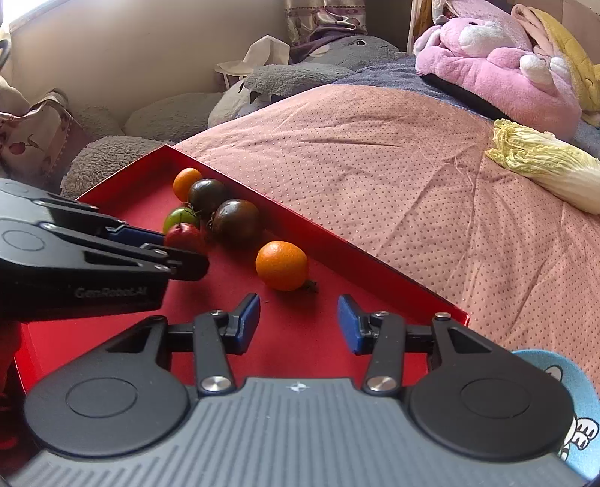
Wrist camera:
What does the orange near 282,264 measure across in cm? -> about 3.5cm
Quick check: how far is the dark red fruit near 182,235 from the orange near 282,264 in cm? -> about 6.8cm
